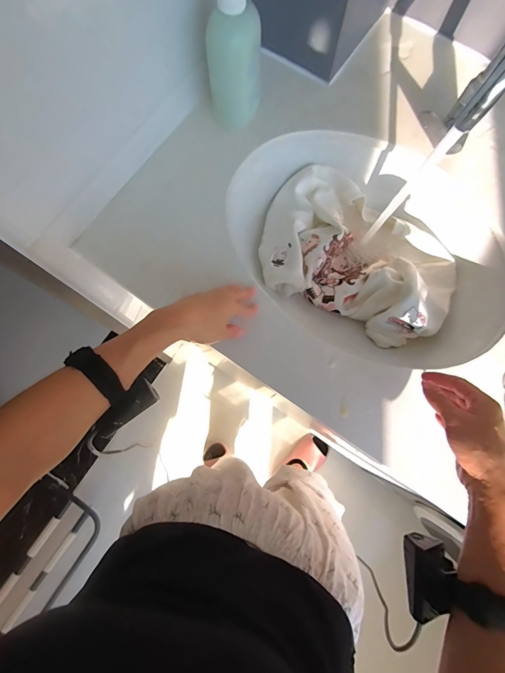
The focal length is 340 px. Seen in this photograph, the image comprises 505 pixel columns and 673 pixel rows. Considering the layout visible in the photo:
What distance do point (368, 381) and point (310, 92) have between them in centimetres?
51.3

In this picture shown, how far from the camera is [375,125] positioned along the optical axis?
0.588 m

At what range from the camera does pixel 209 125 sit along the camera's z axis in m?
0.546

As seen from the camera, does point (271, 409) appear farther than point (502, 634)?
Yes

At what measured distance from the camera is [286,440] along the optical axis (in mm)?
1247

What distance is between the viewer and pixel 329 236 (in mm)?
596

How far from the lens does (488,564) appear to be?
28.9 centimetres

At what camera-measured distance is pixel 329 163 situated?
63.1cm

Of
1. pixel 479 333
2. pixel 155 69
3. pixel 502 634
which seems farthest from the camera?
pixel 479 333

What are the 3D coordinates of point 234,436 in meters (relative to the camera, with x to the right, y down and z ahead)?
(-0.065, 0.373, 1.269)

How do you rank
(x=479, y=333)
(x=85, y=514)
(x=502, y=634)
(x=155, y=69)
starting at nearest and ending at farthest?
1. (x=502, y=634)
2. (x=155, y=69)
3. (x=479, y=333)
4. (x=85, y=514)

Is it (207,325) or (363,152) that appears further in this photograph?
(363,152)

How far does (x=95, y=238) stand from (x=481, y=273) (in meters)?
0.652

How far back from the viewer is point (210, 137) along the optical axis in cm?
55.1

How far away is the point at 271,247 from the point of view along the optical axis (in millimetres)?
604

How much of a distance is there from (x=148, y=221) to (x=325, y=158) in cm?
33.8

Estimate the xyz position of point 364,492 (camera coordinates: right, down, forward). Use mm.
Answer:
(344, 481, 1051)

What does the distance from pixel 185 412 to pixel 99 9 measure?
1.119 meters

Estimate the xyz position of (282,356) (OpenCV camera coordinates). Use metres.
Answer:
(0.042, 0.028, 0.479)

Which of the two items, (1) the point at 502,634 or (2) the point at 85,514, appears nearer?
(1) the point at 502,634

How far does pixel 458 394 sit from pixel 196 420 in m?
1.032

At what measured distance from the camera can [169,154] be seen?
55.6 centimetres

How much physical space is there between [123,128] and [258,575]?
58.9 cm
